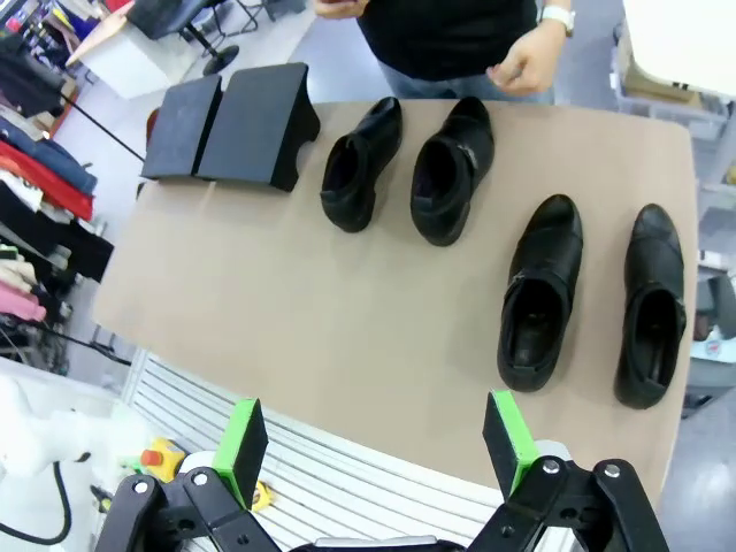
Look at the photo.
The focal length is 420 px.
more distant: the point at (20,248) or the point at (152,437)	the point at (20,248)
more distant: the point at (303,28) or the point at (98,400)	the point at (303,28)
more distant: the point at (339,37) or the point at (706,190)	the point at (339,37)
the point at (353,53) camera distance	2.26 m
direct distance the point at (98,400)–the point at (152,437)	1.29 m
